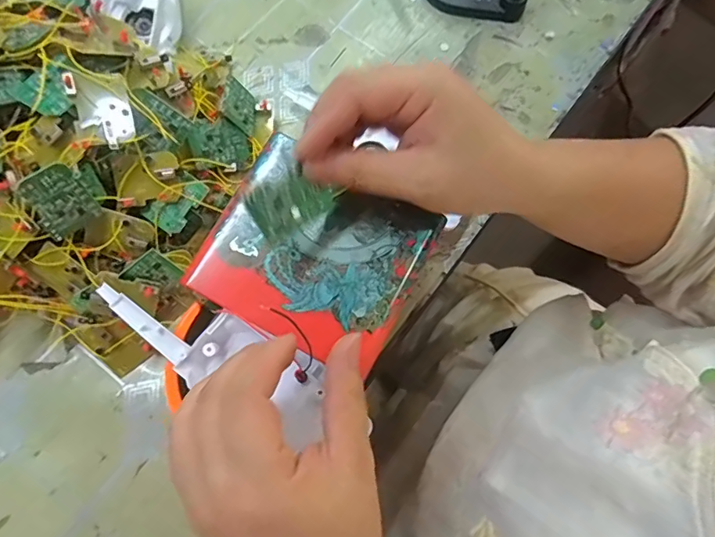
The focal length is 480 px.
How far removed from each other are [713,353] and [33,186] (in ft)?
1.27

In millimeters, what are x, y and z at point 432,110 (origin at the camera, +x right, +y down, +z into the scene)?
(34, -71, 215)

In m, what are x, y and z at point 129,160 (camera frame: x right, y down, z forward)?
(-0.154, -0.073, 0.322)

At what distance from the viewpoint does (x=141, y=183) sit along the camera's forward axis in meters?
0.32

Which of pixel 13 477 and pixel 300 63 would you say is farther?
pixel 300 63

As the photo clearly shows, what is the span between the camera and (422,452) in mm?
386

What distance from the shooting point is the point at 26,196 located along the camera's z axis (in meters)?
0.28

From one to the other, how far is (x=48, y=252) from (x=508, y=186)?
29.8 centimetres

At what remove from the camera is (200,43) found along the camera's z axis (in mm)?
407

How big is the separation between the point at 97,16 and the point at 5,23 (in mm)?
64

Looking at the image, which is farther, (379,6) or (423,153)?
(379,6)

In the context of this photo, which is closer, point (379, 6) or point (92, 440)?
point (92, 440)

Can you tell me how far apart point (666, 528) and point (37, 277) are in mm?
387

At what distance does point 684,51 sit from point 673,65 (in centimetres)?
3.4

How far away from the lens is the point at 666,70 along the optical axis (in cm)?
102.9

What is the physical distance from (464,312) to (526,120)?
7.28 inches

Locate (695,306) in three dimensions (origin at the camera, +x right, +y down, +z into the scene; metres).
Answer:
(0.235, 0.026, 0.333)

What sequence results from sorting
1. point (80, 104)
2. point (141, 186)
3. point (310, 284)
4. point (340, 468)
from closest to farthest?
point (340, 468), point (310, 284), point (80, 104), point (141, 186)

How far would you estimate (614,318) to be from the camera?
0.37 m

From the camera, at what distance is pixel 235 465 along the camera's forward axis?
0.18 metres

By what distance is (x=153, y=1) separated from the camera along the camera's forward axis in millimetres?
379

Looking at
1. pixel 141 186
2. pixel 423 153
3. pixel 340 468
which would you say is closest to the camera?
pixel 340 468

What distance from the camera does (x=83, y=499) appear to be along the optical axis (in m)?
0.33
